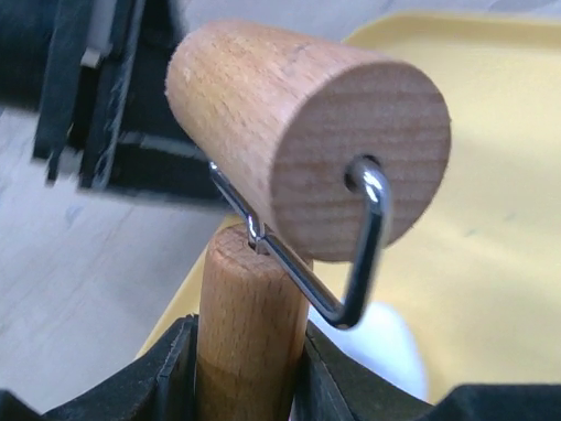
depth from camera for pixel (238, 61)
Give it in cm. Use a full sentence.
The camera sees pixel (238, 61) at a depth of 8.2 centimeters.

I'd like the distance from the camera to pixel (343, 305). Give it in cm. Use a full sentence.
Pixel (343, 305) sits 7.2 centimeters from the camera.

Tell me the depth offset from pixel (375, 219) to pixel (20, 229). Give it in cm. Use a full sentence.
The extra depth of pixel (20, 229) over pixel (375, 219) is 26.7 centimeters.

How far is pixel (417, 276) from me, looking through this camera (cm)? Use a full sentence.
In this image, the depth of pixel (417, 276) is roughly 18.6 centimeters.

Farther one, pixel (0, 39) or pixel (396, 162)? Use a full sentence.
Out of pixel (0, 39) and pixel (396, 162), the one further from the camera is pixel (0, 39).

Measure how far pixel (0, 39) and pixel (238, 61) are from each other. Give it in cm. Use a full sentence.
The vector from pixel (0, 39) to pixel (238, 61) has a length of 11.6 centimeters.

